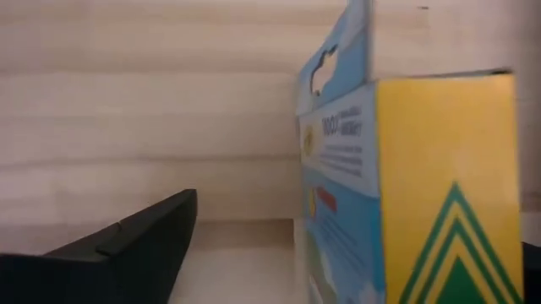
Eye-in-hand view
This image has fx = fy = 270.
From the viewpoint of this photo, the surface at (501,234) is 47 millimetres away.
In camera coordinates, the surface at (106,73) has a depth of 115 millimetres.
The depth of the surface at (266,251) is 120 millimetres.
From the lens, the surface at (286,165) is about 119 millimetres away.
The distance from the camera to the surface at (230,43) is 116 millimetres.
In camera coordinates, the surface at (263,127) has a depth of 118 millimetres.
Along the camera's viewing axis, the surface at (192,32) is 115 millimetres out.
